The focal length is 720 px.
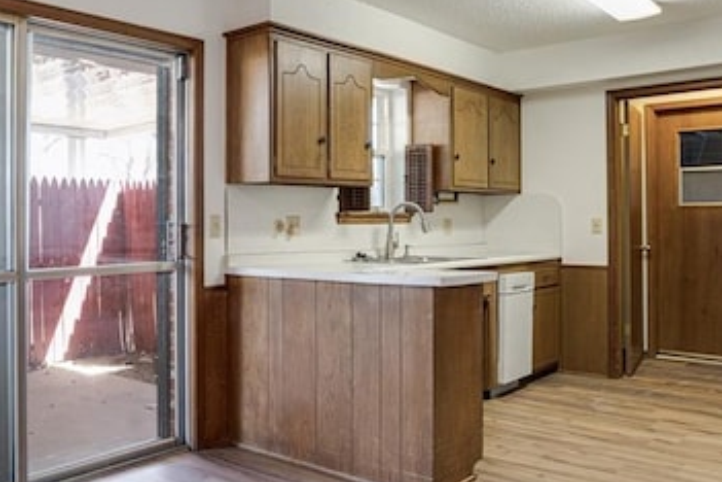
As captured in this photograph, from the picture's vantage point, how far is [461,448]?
10.6 feet

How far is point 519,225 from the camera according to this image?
6035 millimetres

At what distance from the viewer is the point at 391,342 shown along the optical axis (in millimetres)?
3124

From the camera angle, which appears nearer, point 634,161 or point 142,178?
point 142,178

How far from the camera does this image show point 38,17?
112 inches

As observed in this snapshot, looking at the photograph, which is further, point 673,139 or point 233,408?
point 673,139

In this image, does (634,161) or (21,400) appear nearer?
(21,400)

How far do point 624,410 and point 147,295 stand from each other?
2.96m

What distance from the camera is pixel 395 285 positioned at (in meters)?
3.10

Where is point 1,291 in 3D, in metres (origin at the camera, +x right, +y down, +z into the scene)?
(-1.50, 0.21, 2.82)

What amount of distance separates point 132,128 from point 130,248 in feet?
1.92

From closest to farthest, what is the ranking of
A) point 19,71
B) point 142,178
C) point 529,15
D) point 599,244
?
point 19,71 < point 142,178 < point 529,15 < point 599,244

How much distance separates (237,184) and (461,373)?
4.85ft

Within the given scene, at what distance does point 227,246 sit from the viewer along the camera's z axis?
3711mm

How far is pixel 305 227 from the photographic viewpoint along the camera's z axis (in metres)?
4.19

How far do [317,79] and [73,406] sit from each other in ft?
6.81

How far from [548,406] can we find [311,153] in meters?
2.20

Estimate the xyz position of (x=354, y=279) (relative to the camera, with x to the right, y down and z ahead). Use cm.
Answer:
(-4, 17, 322)

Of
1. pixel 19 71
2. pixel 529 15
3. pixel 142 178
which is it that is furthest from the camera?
pixel 529 15

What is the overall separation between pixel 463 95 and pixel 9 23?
3.24 m

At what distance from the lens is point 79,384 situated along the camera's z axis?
3.20 metres

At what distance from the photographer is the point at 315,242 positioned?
425cm

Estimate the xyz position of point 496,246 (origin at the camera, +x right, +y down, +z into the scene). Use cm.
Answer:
(109, 4, 613)
